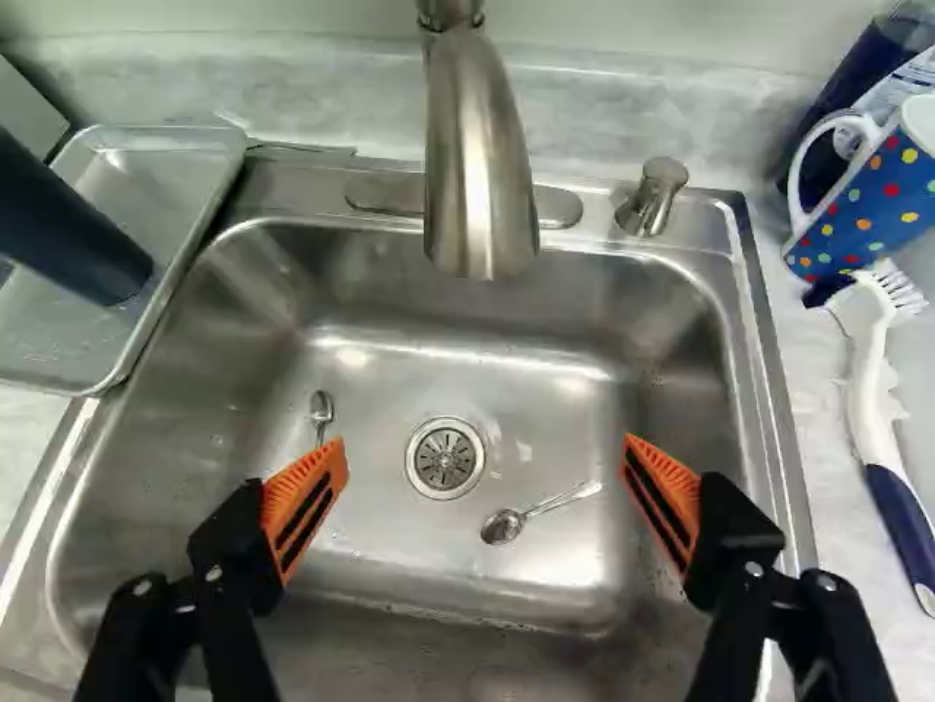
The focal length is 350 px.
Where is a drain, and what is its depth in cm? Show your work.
Location: (446, 458)
Edges: (445, 417), (445, 499)
Apparent span = 499 - 417 = 82 px
Real span ≈ 11.2 cm
Depth = focal length × real span / apparent span = 350 × 11.2 / 82 = 47.8 cm
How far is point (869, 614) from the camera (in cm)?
23.6
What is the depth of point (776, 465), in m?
0.275
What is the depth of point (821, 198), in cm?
32.3
